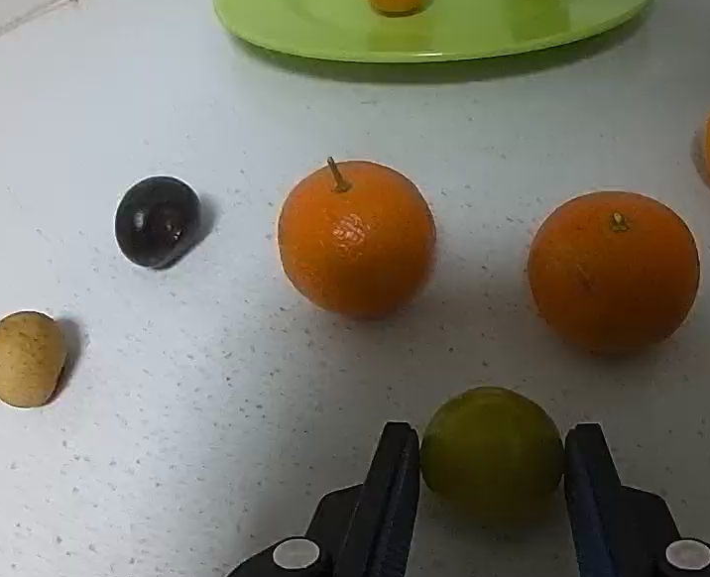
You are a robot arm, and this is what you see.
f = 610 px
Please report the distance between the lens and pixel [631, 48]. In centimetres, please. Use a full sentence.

The distance between the lens and pixel [631, 48] is 22 centimetres.

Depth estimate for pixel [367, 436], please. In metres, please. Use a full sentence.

Measured from the camera, pixel [367, 436] is 0.14 metres away.

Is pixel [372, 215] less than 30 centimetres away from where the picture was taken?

yes

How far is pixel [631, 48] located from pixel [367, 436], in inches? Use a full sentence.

Pixel [631, 48] and pixel [367, 436] sit about 8 inches from each other.

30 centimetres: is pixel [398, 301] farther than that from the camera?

no

